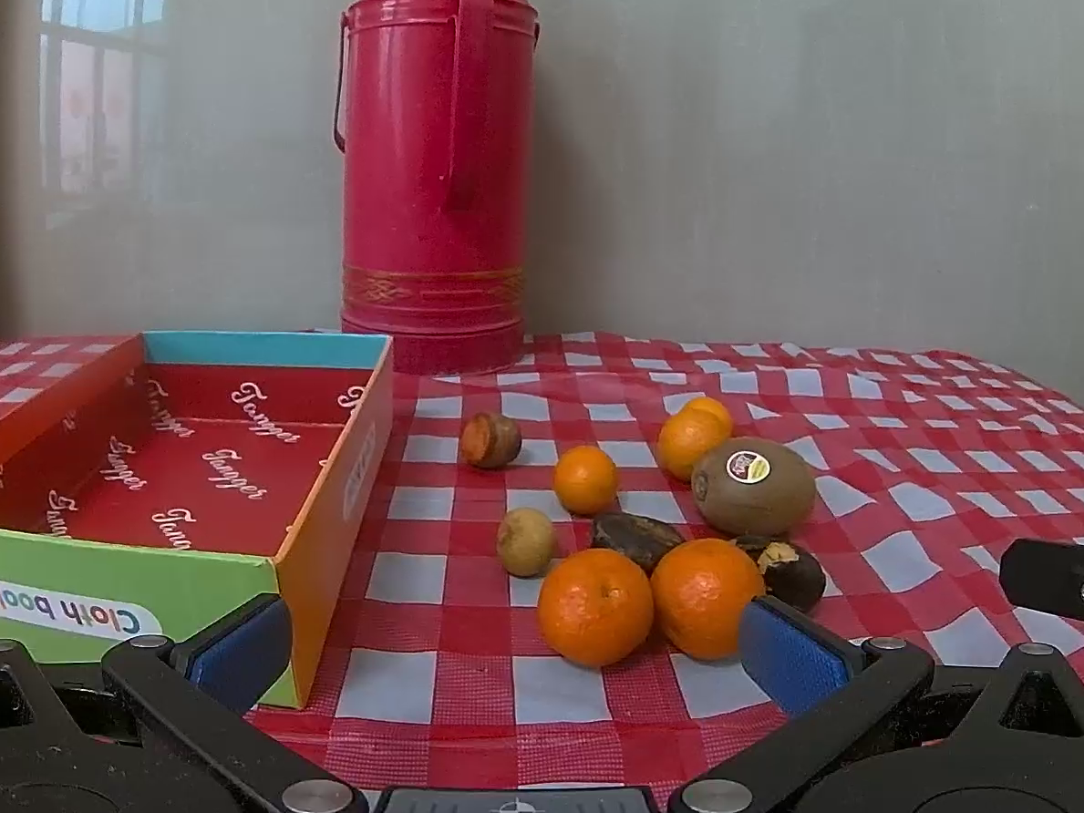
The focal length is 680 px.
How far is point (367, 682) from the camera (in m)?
0.208
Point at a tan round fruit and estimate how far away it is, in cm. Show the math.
Pixel: (526, 540)
Opposite edges: (526, 508), (526, 578)
Apparent size = 578 - 508 = 70 px
True size: about 2.8 cm
Depth = focal length * true size / apparent size = 680 * 2.8 / 70 = 27.2 cm
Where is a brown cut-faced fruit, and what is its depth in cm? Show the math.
Pixel: (490, 439)
Opposite edges: (459, 442), (521, 442)
Apparent size = 521 - 459 = 62 px
True size: about 3.3 cm
Depth = focal length * true size / apparent size = 680 * 3.3 / 62 = 36.2 cm
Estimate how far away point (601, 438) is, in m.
0.405
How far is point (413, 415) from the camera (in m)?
0.425
